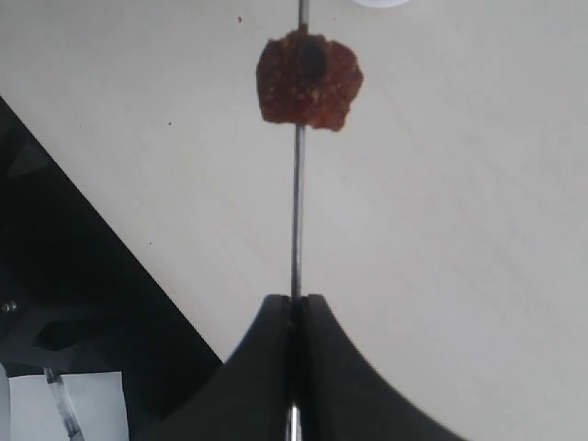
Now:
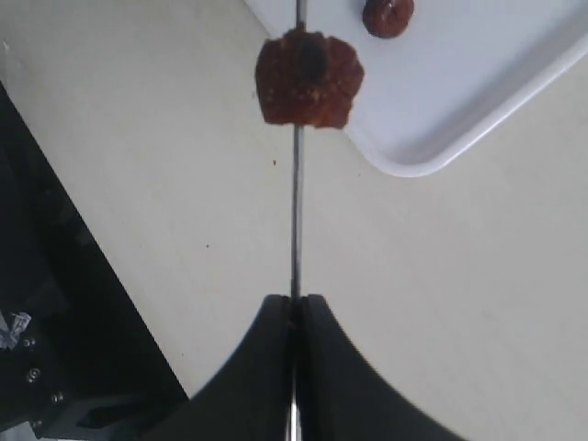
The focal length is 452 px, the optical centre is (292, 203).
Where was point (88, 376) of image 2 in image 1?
[42, 285]
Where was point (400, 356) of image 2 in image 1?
[383, 195]
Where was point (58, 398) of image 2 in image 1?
[10, 307]
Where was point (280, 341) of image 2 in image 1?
on the gripper
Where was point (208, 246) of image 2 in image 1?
[168, 120]
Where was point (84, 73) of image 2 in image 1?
out of view
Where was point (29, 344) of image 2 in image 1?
out of view
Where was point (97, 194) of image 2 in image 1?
[32, 82]
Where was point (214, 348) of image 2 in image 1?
[185, 228]
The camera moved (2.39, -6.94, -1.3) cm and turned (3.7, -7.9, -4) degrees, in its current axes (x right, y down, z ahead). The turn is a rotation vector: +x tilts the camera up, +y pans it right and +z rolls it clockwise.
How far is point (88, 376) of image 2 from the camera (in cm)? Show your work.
In image 1: (42, 285)
Lens distortion: small
Corrected for the turn = (42, 285) rotated by (-3.7, 7.9, 4) degrees = (110, 295)
Shift in y = 295 - 376 = -81 px
Pixels from centre = 295 - 203 = 92 px
Depth = (focal length * move down - pixels from centre * move ahead) / shift = (452 * (-6.94) - 92 * (-1.3)) / (-81) = (-3136.88 - (-119.6)) / (-81) = -3017.28 / (-81) = 37.3 cm
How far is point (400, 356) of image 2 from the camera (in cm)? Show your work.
In image 1: (383, 195)
Lens distortion: small
Corrected for the turn = (383, 195) rotated by (-3.7, 7.9, 4) degrees = (450, 233)
Shift in y = 233 - 356 = -123 px
Pixels from centre = 233 - 203 = 30 px
Depth = (focal length * move down - pixels from centre * move ahead) / shift = (452 * (-6.94) - 30 * (-1.3)) / (-123) = (-3136.88 - (-39)) / (-123) = -3097.88 / (-123) = 25.2 cm
